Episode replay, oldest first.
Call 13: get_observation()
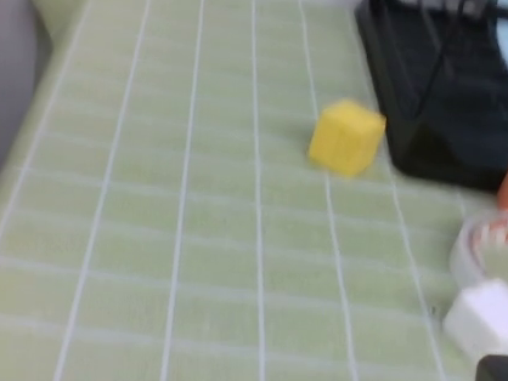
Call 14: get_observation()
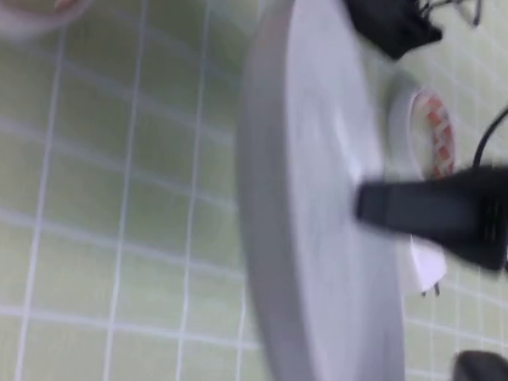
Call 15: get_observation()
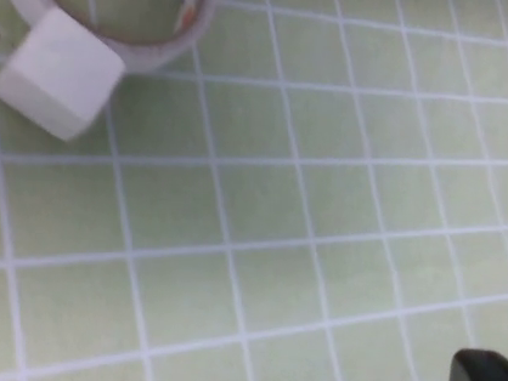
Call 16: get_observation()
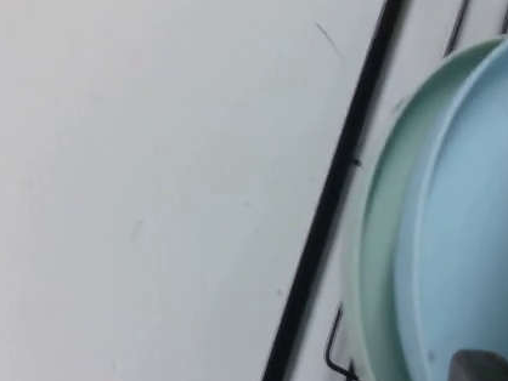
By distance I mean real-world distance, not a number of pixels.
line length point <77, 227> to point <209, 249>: 6.3 cm.
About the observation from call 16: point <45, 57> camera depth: 32.4 cm.
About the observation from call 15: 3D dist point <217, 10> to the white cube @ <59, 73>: 11.5 cm.
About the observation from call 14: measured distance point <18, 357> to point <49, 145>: 10.4 cm.
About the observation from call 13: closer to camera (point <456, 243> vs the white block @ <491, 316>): The white block @ <491, 316>.
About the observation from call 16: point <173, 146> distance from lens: 34.9 cm.
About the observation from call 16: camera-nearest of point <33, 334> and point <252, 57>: Point <33, 334>.
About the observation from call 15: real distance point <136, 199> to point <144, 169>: 1.4 cm.
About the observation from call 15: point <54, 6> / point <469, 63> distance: 30.7 cm.
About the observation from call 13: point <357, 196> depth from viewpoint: 51.0 cm.
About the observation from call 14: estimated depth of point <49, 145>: 35.9 cm.
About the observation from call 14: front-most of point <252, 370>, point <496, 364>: Point <496, 364>.
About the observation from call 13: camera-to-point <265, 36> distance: 70.5 cm.
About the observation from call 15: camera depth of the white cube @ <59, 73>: 27.3 cm.
